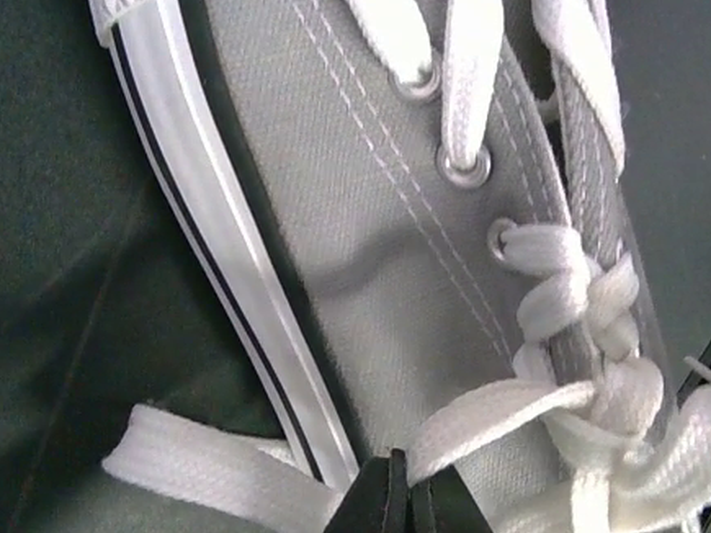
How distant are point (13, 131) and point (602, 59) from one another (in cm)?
9.4

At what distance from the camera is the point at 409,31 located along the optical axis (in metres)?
0.098

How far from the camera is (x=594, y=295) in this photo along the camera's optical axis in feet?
0.313

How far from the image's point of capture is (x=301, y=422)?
0.393 feet

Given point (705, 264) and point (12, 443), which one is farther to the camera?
point (705, 264)

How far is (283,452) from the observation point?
0.131 metres

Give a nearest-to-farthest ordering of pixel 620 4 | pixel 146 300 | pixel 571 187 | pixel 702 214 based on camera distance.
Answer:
1. pixel 571 187
2. pixel 146 300
3. pixel 620 4
4. pixel 702 214

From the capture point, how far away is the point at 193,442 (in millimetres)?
117

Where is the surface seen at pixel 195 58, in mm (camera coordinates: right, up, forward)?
(-24, 31, 97)

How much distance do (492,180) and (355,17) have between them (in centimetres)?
3.4

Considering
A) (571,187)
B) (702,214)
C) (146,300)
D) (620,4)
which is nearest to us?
(571,187)

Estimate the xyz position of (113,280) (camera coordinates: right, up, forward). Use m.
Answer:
(-0.042, -0.002, 0.115)

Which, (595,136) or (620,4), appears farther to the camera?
(620,4)

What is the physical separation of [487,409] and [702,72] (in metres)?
0.212

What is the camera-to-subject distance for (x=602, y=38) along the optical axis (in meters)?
0.107

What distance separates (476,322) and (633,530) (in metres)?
0.045

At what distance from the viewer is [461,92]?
9.9 cm

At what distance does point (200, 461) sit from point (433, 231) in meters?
0.058

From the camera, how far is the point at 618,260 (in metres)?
0.098

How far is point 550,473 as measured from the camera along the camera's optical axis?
0.102m

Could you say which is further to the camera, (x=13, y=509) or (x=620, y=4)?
(x=620, y=4)

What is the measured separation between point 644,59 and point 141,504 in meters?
0.204

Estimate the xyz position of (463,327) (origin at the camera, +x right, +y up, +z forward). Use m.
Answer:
(0.020, -0.011, 0.118)
